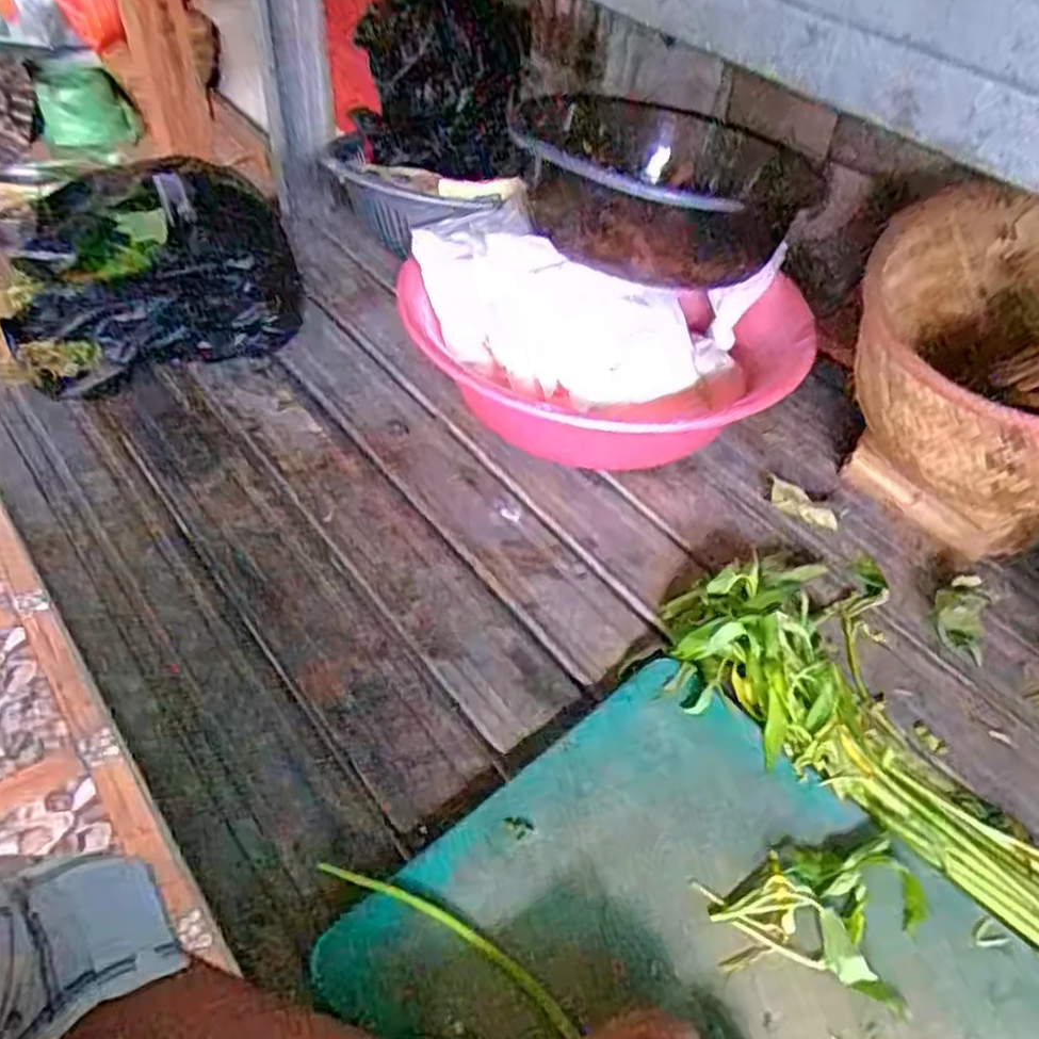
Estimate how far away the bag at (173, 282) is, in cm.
72.3
